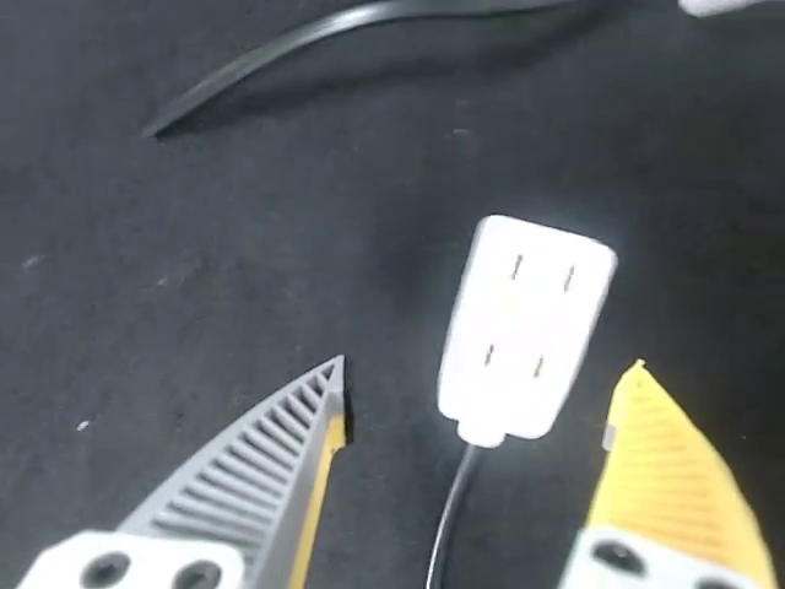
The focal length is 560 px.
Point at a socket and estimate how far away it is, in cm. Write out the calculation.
Position in the image: (524, 333)
Endpoints: (486, 446), (552, 228)
Span in the image = sqrt((552 - 486)**2 + (446 - 228)**2) = 228 px
Physical span ~ 6.0 cm
Depth = focal length * physical span / span in the image = 560 * 6.0 / 228 = 14.7 cm
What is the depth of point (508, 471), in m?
0.15
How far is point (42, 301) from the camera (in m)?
0.15
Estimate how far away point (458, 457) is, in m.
0.15
